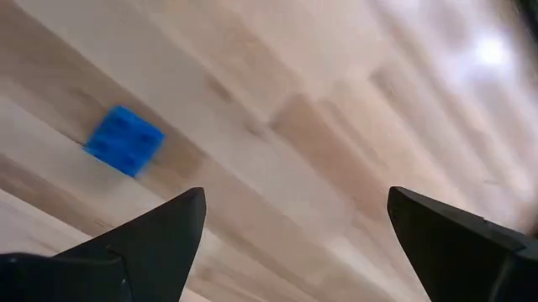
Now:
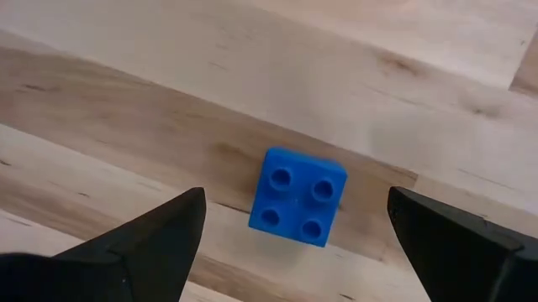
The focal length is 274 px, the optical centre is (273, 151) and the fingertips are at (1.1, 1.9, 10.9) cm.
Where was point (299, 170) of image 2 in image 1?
[135, 124]
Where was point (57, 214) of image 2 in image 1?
out of view
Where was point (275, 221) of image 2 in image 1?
[104, 151]
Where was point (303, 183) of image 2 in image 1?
[135, 132]
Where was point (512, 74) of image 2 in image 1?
[271, 118]
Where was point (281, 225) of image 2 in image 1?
[108, 155]
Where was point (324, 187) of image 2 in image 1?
[149, 139]
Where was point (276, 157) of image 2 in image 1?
[121, 113]
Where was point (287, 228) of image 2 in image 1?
[112, 159]
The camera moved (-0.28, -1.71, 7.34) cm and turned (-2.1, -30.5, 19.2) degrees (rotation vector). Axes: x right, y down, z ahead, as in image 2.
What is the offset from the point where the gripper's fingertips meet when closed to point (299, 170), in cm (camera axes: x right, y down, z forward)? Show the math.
In image 1: (135, 124)
Lens distortion: small
With the camera's turn undone = (135, 124) rotated by (2.1, 30.5, -19.2) degrees = (286, 136)
Parallax in y = 136 - 170 = -34 px
Pixels from centre = 136 - 151 = -15 px
Depth = (focal length * move down - pixels from centre * move ahead) / parallax = (274 * (-1.71) - (-15) * 7.34) / (-34) = (-468.54 - (-110.1)) / (-34) = -358.44 / (-34) = 10.5 cm
Right of the camera = (x - centre x) * depth / focal length = (299 - 273) * 10.5 / 274 = 1.0 cm
Down from the camera = (y - centre y) * depth / focal length = (170 - 151) * 10.5 / 274 = 0.7 cm
Offset = (right, down, depth) - fingertips = (1.0, 0.7, 10.5) - (1.1, 1.9, 10.9) = (-0.1, -1.2, -0.4) cm
Would closing now pinch that exact spot? maybe
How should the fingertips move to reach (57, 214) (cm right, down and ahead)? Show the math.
In image 1: out of view, so can't triangulate
Estimated depth: about 14.1 cm
Right of the camera: about -11.3 cm
Down from the camera: about 3.3 cm
Offset = (right, down, depth) - fingertips = (-11.3, 3.3, 14.1) - (1.1, 1.9, 10.9) = (-12.4, 1.4, 3.2) cm
Would closing now pinch that exact spot? no
